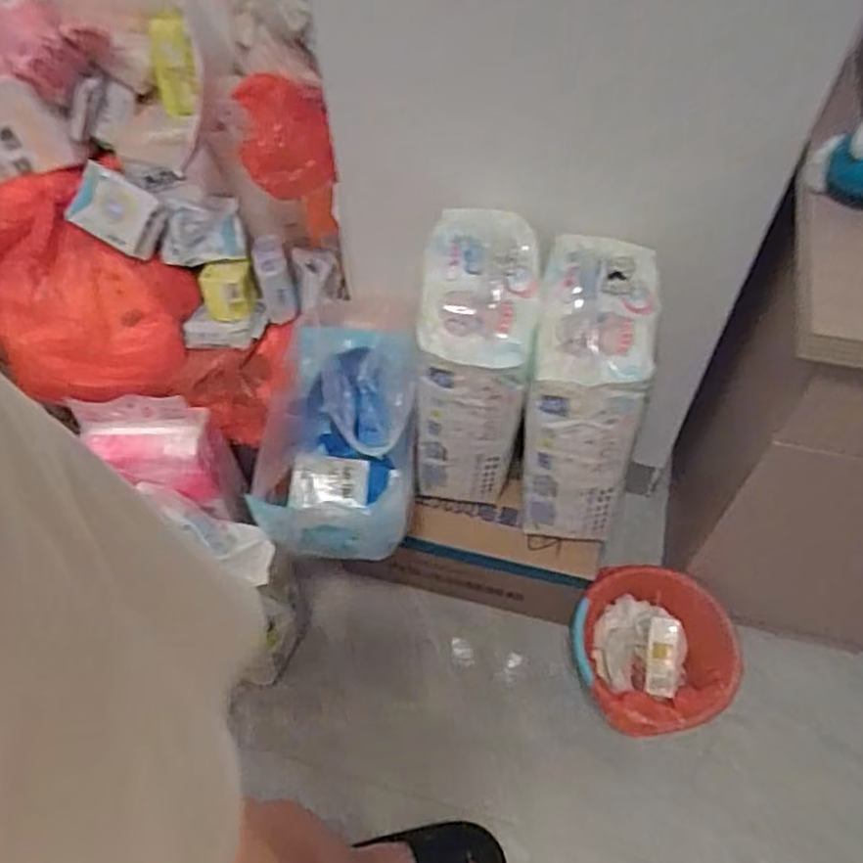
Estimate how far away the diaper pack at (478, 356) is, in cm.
97.4
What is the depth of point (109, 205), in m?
0.982
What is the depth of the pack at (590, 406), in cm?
94.0
